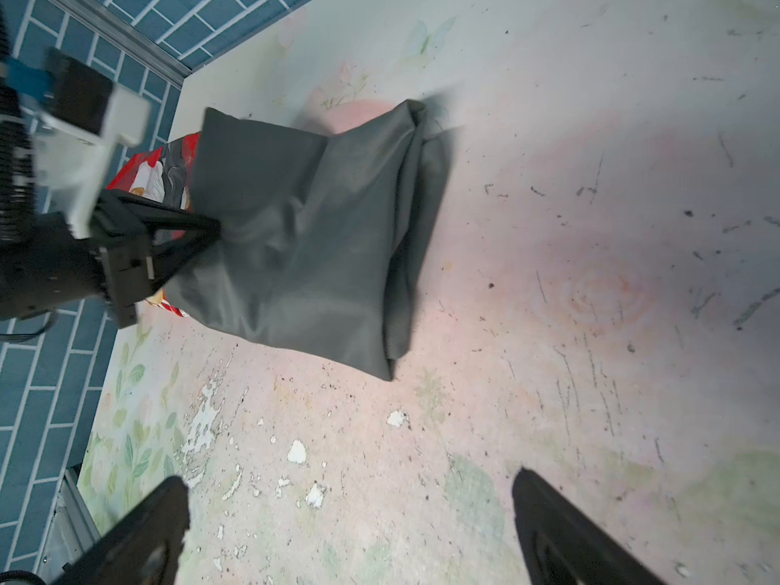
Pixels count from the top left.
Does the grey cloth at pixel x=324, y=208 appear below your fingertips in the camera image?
No.
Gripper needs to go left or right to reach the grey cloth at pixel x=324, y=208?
Confirmed: left.
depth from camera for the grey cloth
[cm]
Roughly 29 cm from the viewpoint.
